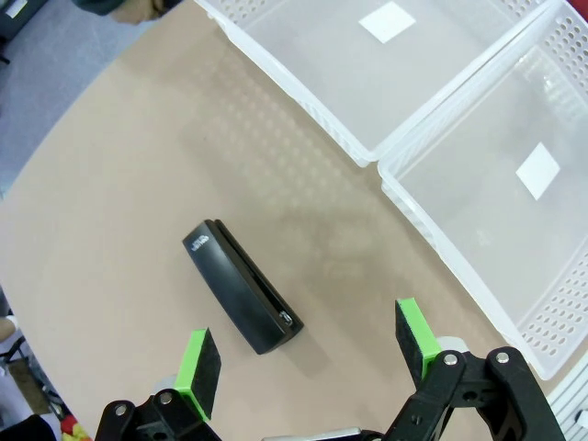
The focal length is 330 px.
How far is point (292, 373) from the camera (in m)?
0.28
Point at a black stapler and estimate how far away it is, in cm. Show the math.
Location: (243, 299)
Edges: (193, 230), (284, 343)
Apparent size = sqrt((284 - 193)^2 + (343 - 230)^2) = 145 px
Physical size ≈ 11.2 cm
Distance = focal length * physical size / apparent size = 330 * 11.2 / 145 = 25.5 cm
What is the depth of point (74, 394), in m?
0.30
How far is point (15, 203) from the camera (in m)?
0.33
